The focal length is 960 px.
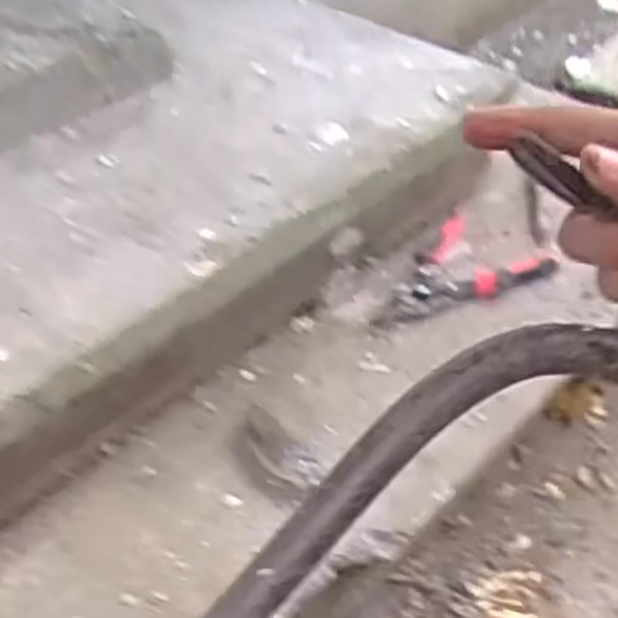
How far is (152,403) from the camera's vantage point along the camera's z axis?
91.3 cm

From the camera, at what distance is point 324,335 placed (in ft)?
3.34

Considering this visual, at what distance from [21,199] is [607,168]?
0.70 meters

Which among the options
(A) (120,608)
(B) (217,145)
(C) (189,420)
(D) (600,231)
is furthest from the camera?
(B) (217,145)

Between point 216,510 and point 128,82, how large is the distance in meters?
0.52

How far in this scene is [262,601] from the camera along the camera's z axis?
0.38 metres

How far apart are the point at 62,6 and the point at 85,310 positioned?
1.514 feet

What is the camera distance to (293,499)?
33.27 inches

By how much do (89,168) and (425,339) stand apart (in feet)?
1.25

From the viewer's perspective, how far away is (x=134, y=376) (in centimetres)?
86.4

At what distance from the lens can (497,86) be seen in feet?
3.91

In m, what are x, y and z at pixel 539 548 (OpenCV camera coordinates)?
(0.240, 0.250, 0.965)

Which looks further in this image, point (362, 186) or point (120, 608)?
point (362, 186)

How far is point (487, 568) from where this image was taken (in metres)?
0.94

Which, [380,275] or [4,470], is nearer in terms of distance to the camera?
[4,470]

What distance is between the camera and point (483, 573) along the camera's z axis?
0.94m

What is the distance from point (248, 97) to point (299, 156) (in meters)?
0.16

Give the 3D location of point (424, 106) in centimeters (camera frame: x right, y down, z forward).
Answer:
(13.2, -22.7, 109.9)

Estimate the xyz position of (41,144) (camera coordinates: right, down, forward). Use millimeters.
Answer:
(-263, -162, 1031)

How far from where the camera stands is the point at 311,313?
1.04 metres

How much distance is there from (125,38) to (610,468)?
0.71 m

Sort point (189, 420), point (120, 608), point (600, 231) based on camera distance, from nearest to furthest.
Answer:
point (600, 231)
point (120, 608)
point (189, 420)
